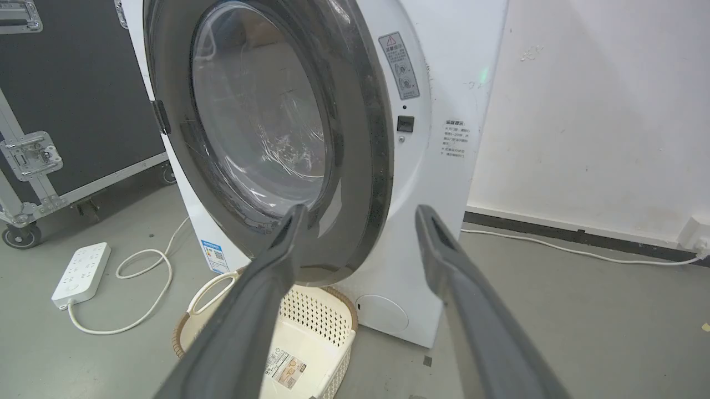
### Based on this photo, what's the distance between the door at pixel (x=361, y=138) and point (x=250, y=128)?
33.7 centimetres.

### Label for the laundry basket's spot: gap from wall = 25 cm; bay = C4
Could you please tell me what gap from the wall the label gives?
The label gives a gap from the wall of 25 cm.

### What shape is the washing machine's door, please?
Round, like a ring

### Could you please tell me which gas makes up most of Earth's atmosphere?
Nitrogen

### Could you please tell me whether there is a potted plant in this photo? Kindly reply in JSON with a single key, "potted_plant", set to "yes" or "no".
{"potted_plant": "no"}

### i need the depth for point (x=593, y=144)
73.0 centimetres.

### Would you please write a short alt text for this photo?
A gripper reaches toward a white front-loading washing machine with a laundry basket on the floor below its door.

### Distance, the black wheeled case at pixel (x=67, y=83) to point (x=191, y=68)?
78.3 centimetres.

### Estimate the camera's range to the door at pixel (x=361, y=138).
24.6 centimetres.

